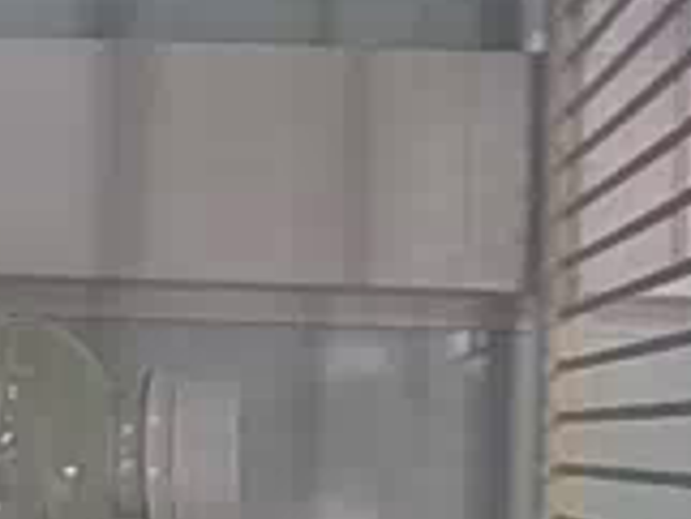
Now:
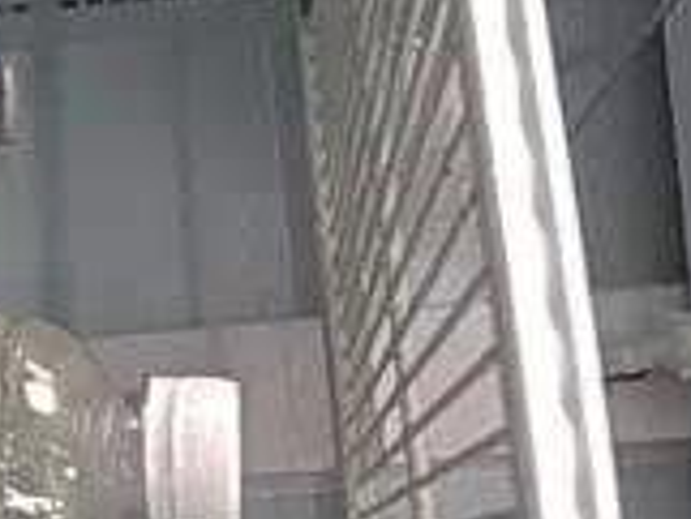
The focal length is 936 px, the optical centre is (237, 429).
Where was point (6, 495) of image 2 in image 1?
moved
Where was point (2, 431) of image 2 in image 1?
moved
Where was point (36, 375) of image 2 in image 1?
moved
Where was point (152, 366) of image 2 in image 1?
[256, 96]
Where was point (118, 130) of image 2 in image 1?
out of view
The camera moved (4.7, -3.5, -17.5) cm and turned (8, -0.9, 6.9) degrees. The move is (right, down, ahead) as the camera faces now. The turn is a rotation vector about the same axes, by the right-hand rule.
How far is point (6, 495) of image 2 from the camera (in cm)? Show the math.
Match in image 1: it moved, so can't triangulate
Depth by eye ≈ 15.0 cm
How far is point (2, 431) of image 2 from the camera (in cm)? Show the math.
Match in image 1: it moved, so can't triangulate
Depth by eye ≈ 14.9 cm
